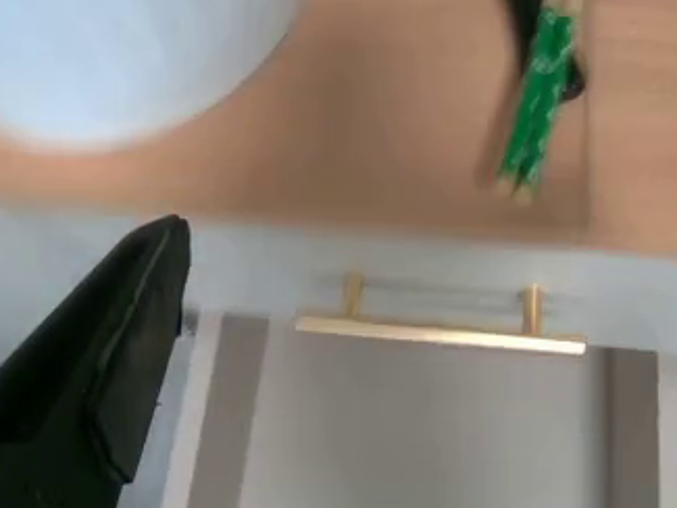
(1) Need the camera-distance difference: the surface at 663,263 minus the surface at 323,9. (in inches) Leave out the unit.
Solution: -1.7
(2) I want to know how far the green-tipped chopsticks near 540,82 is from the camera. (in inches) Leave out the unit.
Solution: 9.5
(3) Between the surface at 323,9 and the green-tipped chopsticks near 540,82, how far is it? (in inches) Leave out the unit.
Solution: 3.5
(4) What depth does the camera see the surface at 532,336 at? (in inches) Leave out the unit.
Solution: 13.1
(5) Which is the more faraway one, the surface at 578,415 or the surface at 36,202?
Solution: surface at 578,415
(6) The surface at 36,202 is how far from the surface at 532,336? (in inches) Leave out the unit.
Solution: 8.9
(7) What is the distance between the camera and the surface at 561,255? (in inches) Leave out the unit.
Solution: 9.0
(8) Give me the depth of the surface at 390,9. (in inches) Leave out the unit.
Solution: 10.3
